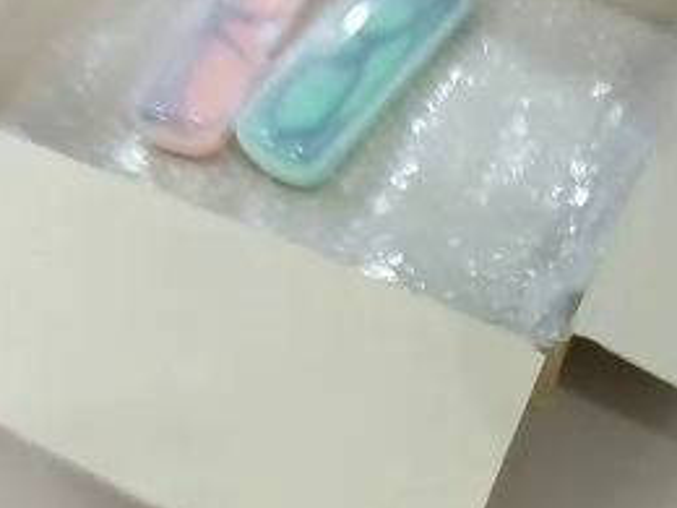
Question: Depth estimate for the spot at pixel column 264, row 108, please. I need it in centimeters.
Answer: approximately 53.2 centimeters

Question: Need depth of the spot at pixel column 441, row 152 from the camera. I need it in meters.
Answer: approximately 0.511 meters

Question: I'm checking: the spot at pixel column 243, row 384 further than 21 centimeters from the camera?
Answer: yes

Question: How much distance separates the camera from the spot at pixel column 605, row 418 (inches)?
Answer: approximately 17.4 inches

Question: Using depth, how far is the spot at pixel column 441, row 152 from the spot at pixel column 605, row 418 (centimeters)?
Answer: approximately 16.9 centimeters

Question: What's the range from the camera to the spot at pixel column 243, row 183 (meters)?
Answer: approximately 0.521 meters

